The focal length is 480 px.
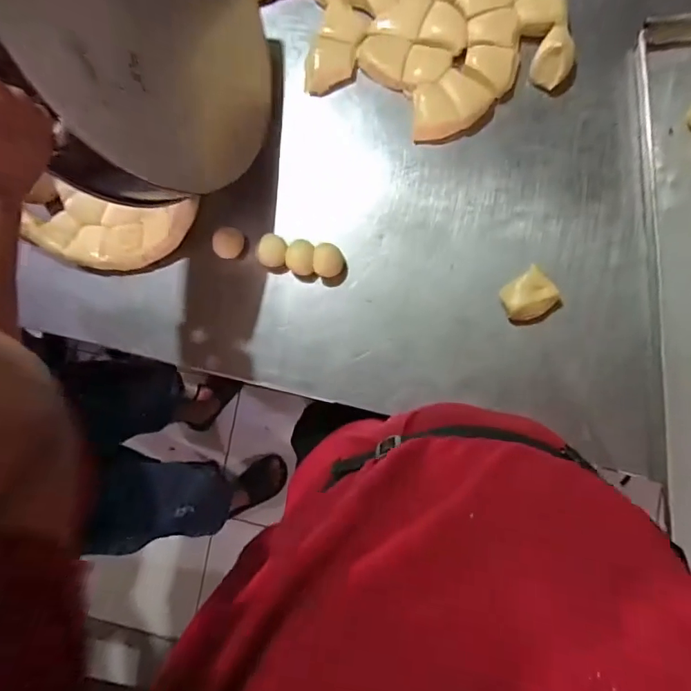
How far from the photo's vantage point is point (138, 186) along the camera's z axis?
1.434ft

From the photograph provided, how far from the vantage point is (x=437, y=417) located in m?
0.413

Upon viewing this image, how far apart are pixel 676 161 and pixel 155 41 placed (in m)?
0.529

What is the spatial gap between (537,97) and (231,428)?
46.39 inches

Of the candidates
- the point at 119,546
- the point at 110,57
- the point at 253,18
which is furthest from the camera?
the point at 119,546

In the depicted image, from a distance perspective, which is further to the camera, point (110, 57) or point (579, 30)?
point (579, 30)

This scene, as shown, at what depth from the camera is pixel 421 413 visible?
0.417 m

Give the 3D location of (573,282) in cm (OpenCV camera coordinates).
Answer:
(24.7, -6.8, 51.5)

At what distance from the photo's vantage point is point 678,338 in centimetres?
49.3

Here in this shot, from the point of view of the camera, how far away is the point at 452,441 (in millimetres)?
337

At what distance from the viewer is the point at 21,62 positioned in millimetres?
319

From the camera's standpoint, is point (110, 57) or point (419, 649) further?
point (110, 57)

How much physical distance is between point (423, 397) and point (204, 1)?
452mm

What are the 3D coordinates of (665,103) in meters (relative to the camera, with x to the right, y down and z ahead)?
(0.344, -0.259, 0.510)

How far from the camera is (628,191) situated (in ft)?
1.692

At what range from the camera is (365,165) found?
0.565m

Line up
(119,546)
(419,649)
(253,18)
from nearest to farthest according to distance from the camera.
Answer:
(419,649)
(253,18)
(119,546)

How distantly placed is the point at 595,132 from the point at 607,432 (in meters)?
0.329

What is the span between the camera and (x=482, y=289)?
0.522 meters

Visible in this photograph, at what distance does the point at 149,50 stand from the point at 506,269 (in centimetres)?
40.1

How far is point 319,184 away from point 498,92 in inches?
8.73

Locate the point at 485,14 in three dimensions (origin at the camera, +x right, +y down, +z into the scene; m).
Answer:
(0.155, -0.367, 0.528)

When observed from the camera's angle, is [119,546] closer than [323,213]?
No
